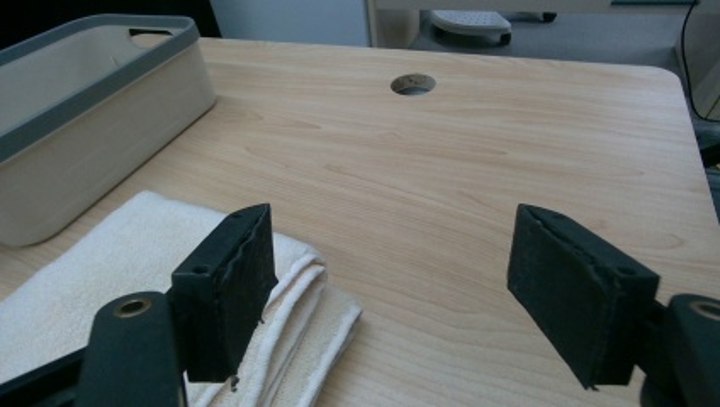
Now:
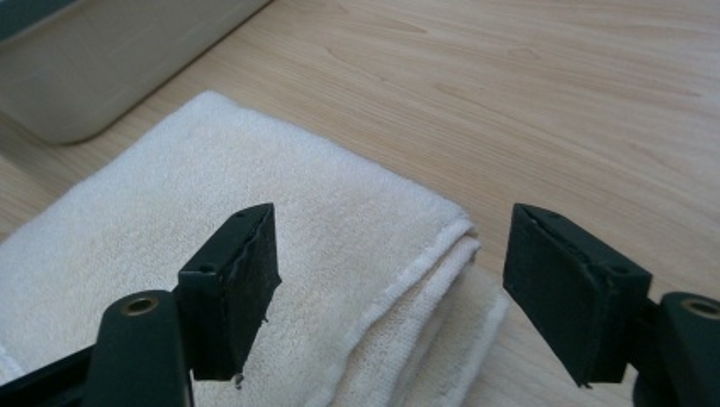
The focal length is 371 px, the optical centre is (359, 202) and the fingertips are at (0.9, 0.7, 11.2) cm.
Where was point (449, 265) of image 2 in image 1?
[299, 283]
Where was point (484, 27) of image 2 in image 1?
[363, 120]
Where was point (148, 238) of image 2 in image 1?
[95, 296]
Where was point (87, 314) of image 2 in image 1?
[49, 353]
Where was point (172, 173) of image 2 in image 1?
[114, 250]
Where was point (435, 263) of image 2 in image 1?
[290, 283]
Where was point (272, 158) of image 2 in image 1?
[187, 231]
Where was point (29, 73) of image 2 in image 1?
[4, 192]
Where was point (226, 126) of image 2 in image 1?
[155, 214]
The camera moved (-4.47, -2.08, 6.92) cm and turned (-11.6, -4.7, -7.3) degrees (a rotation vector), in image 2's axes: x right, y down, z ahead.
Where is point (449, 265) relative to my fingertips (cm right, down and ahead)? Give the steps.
Same point in image 1: (299, 283)
Lens distortion: small
Without the rotation = (299, 283) rotated by (11.6, 4.7, 7.3) degrees = (326, 200)
Disparity in x = 326 - 449 = -123 px
Pixels from centre = 326 - 359 = -33 px
Depth = (focal length × move right - pixels from centre × move ahead) / disparity = (371 × (-4.47) - (-33) × 6.92) / (-123) = (-1658.37 - (-228.36)) / (-123) = -1430.01 / (-123) = 11.6 cm
Right of the camera = (x - centre x) × depth / focal length = (449 - 359) × 11.6 / 371 = 2.8 cm
Down from the camera = (y - centre y) × depth / focal length = (265 - 202) × 11.6 / 371 = 2.0 cm
From the fingertips = (right, down, depth) - fingertips = (2.8, 2.0, 11.6) - (0.9, 0.7, 11.2) = (1.9, 1.3, 0.4) cm
If I closed now, would that point be between the fingertips? maybe
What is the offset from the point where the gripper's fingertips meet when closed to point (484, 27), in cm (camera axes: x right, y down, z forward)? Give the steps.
Same point in image 1: (363, 120)
Lens distortion: small
Without the rotation = (363, 120) rotated by (11.6, 4.7, 7.3) degrees = (411, 39)
Disparity in x = 411 - 484 = -73 px
Pixels from centre = 411 - 359 = 52 px
Depth = (focal length × move right - pixels from centre × move ahead) / disparity = (371 × (-4.47) - 52 × 6.92) / (-73) = (-1658.37 - 359.84) / (-73) = -2018.21 / (-73) = 27.6 cm
Right of the camera ≈ 9.5 cm
Down from the camera ≈ -13.2 cm
From the fingertips = (right, down, depth) - fingertips = (9.5, -13.2, 27.6) - (0.9, 0.7, 11.2) = (8.6, -13.9, 16.4) cm
If I closed now, would that point be between the fingertips? no
